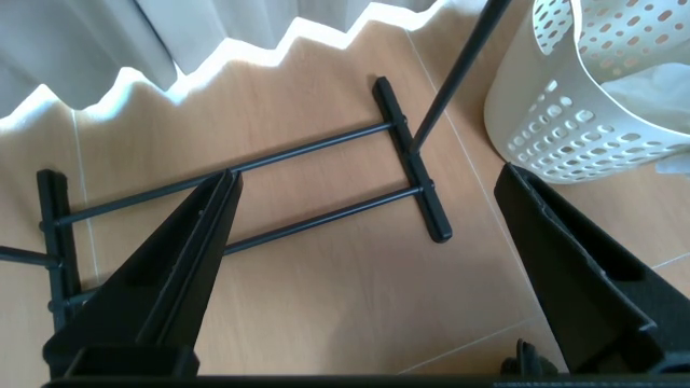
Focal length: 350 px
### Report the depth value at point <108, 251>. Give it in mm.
710 millimeters

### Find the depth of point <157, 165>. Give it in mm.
766 millimeters

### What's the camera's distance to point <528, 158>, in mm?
719 millimeters

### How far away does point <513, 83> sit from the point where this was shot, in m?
0.645 meters

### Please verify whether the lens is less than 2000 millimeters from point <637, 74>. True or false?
True

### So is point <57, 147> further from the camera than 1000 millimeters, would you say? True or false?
False

